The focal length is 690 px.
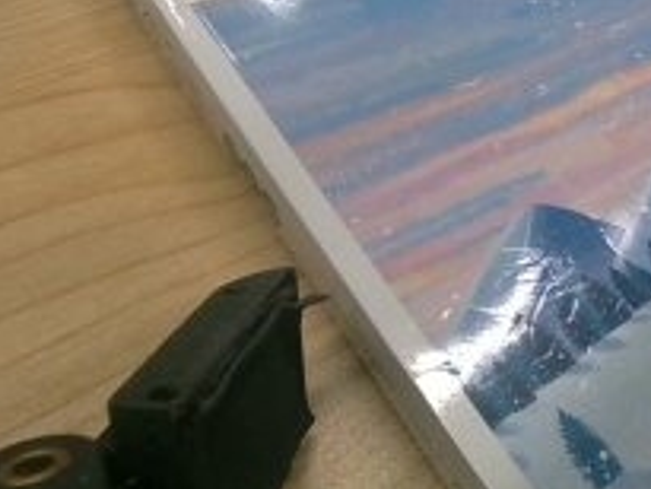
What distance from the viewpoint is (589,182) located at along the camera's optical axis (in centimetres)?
11.6

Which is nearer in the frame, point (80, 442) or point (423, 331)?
point (80, 442)

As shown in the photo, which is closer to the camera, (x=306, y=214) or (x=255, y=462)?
(x=255, y=462)

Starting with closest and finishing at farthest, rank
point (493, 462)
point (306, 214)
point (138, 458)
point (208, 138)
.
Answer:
point (138, 458)
point (493, 462)
point (306, 214)
point (208, 138)

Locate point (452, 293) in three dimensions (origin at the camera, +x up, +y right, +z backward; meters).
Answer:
(-0.008, 0.020, -0.105)

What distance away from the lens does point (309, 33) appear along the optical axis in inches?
5.32

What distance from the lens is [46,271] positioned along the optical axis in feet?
0.411

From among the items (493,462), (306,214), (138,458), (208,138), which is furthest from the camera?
(208,138)

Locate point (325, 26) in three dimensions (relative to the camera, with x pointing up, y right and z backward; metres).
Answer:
(0.042, 0.001, -0.136)

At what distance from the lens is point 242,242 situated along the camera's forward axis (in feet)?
0.421

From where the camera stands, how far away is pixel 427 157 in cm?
11.9

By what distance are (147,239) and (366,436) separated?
0.052 m

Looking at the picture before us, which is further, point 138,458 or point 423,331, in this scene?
point 423,331

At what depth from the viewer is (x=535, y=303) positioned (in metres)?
0.104

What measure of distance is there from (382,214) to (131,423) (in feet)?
0.192

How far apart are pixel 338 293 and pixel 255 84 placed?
0.042 m

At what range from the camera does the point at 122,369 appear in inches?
4.54

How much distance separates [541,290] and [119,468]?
2.61 inches

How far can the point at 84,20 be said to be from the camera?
159 mm

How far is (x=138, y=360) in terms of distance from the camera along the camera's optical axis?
0.116 metres

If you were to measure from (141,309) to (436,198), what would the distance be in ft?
0.171

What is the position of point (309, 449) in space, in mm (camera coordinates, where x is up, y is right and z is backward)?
(-32, -2, -107)

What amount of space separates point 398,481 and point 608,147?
0.070 metres
